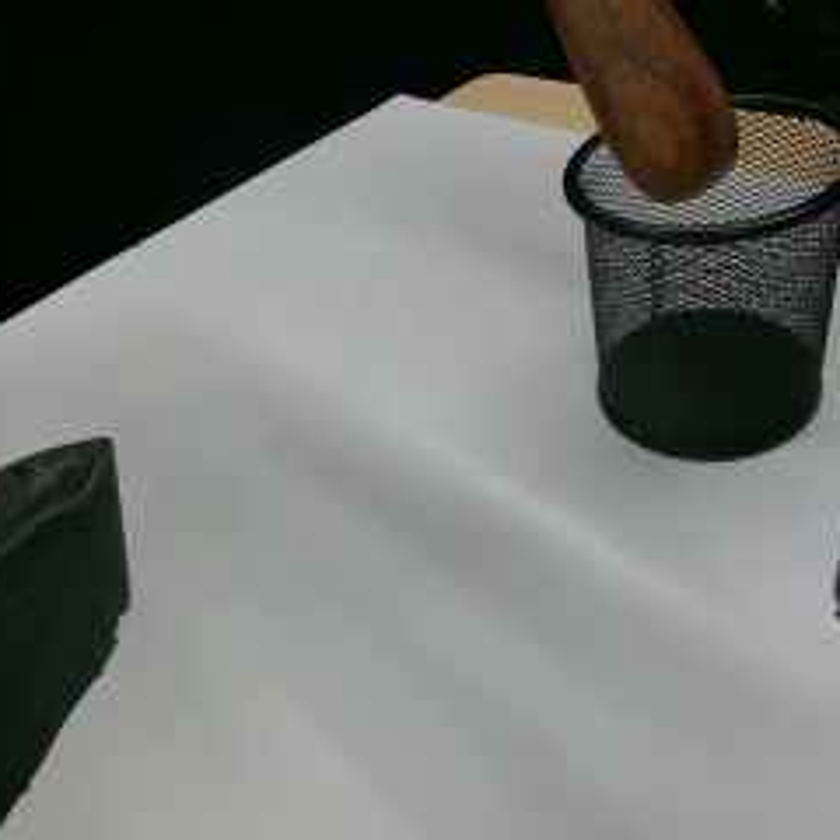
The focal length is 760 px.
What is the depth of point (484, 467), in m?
0.30
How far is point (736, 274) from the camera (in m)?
0.22
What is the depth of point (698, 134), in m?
0.17
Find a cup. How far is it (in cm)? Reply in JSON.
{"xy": [715, 264], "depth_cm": 21.9}
